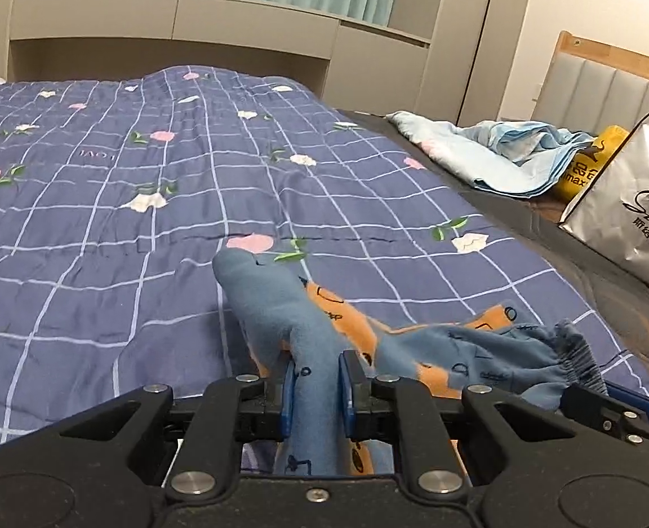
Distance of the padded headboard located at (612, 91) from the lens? 1.175 metres
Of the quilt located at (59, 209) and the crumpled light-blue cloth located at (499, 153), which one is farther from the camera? the crumpled light-blue cloth
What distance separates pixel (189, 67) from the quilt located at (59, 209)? 0.827 metres
